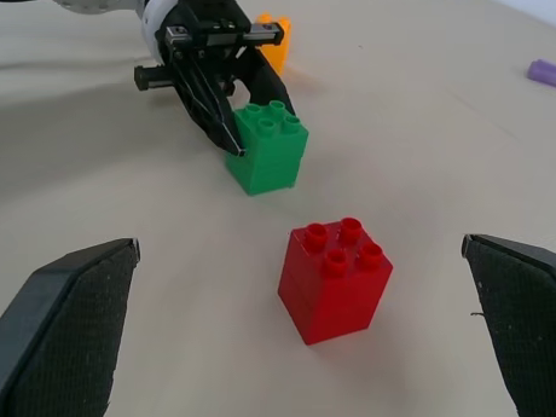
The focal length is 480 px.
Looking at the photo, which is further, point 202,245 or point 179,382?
point 202,245

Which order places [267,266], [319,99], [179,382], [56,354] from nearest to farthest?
[56,354] → [179,382] → [267,266] → [319,99]

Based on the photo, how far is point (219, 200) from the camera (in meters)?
0.268

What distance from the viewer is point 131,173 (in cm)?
27.5

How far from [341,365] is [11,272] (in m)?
0.148

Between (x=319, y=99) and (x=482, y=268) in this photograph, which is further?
(x=319, y=99)

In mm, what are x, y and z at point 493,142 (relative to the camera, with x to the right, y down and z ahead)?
(176, -54, 387)

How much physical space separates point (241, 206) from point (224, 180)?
2.5 centimetres

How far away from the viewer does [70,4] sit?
1.058 feet

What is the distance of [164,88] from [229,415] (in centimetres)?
26.3

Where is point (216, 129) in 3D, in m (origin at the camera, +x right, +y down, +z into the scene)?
(-0.036, -0.046, 0.277)

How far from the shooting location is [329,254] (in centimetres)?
18.2

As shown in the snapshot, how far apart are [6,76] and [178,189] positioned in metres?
0.177

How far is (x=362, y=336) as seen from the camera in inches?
8.12

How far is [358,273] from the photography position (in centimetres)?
18.3

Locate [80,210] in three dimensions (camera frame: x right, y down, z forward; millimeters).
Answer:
(-101, 1, 244)

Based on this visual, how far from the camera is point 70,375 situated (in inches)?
2.70

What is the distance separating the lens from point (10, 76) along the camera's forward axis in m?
0.342

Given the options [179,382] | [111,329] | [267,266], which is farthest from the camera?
[267,266]

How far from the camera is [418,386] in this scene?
19.0cm

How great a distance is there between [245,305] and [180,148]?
0.133 meters

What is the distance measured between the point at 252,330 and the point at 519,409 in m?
0.131

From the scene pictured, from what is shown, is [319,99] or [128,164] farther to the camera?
[319,99]
